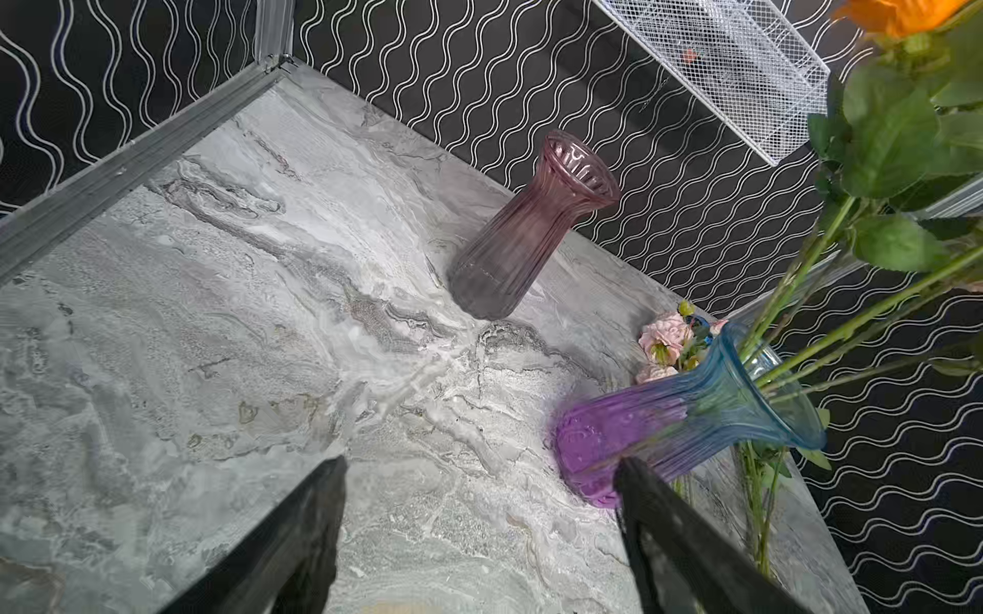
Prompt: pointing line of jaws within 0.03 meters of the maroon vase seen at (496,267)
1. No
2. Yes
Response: 1

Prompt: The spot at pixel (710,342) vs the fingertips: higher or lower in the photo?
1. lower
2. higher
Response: 2

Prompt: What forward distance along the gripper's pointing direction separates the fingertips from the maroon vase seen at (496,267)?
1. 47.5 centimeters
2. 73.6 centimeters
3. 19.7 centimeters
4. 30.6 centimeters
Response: 4

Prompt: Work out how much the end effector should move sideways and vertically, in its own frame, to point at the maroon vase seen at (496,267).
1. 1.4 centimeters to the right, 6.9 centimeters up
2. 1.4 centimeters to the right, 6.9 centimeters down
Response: 2

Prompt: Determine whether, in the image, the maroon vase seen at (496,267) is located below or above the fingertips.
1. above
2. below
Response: 1

